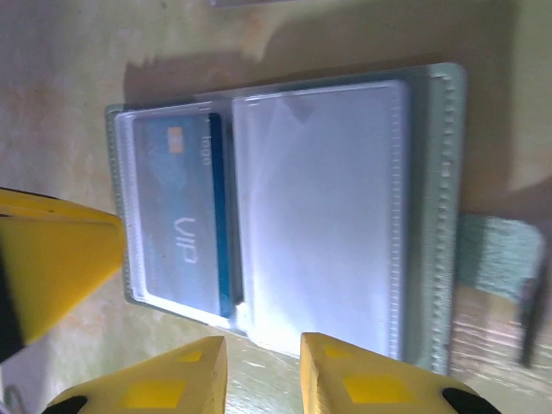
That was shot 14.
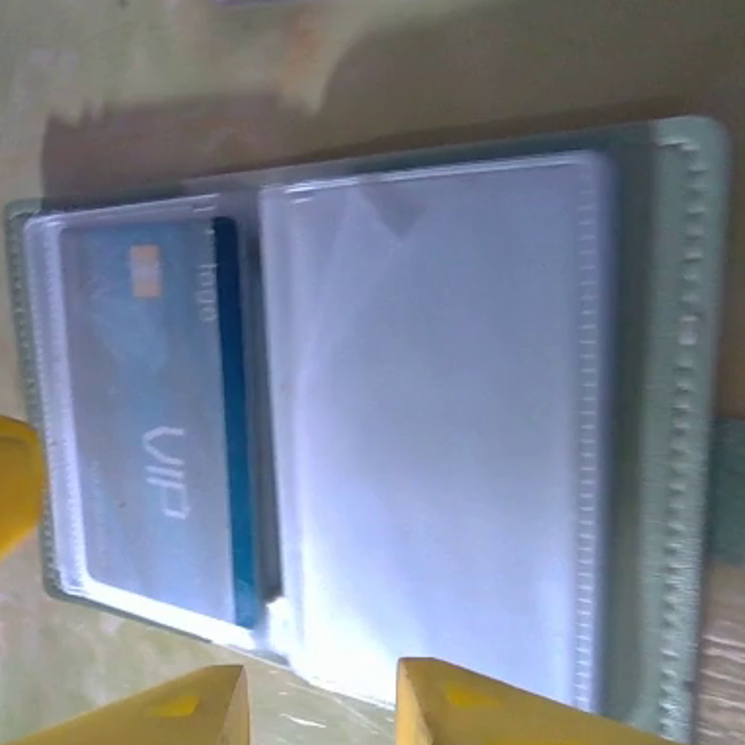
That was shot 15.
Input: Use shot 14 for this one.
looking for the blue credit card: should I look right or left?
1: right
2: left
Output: 2
